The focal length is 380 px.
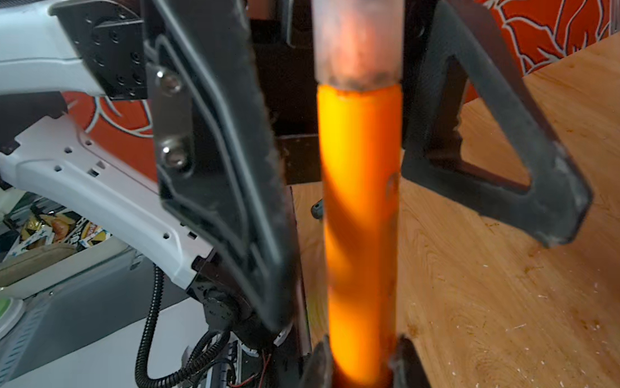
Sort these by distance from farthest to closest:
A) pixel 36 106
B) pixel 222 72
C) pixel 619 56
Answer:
pixel 619 56 > pixel 36 106 > pixel 222 72

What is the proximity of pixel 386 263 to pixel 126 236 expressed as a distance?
1.237 ft

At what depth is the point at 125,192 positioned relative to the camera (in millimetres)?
388

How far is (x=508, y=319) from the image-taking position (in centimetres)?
37.8

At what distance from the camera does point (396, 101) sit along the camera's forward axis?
0.06m

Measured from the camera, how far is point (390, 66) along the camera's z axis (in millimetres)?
57

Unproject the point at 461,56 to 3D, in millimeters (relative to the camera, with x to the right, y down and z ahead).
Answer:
(50, -43, 114)

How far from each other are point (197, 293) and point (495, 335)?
30.0cm

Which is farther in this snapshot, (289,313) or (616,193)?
(616,193)

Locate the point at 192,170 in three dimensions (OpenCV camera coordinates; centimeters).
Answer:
(-3.4, -0.7, 11.7)

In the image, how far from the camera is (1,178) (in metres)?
0.38

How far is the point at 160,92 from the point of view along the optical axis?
0.11 meters

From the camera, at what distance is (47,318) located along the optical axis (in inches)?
29.01

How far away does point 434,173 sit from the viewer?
135 millimetres

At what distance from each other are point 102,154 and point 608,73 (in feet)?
2.40

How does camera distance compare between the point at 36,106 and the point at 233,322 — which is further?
the point at 233,322

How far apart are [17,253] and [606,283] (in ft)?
3.33

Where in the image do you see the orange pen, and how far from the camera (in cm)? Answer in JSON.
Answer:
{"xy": [359, 226], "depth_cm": 6.7}
